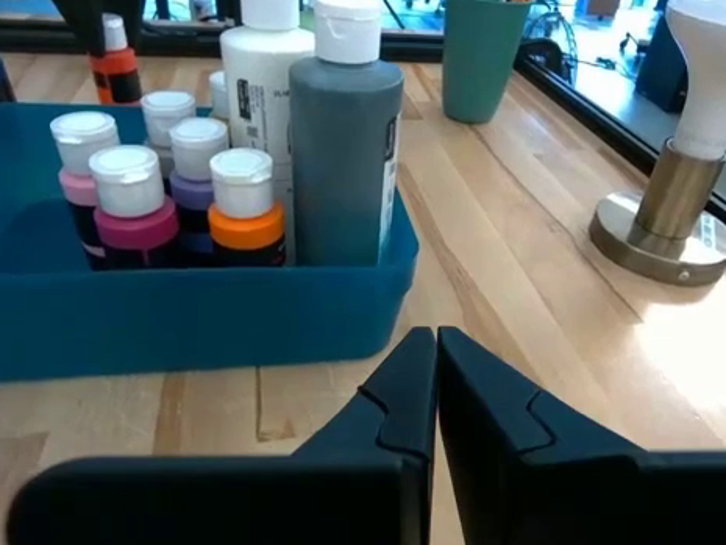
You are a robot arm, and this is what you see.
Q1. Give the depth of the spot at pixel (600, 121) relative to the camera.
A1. 21.4 in

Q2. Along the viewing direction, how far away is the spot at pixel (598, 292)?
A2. 12.8 in

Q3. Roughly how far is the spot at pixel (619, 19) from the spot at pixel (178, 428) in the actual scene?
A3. 219.1 in

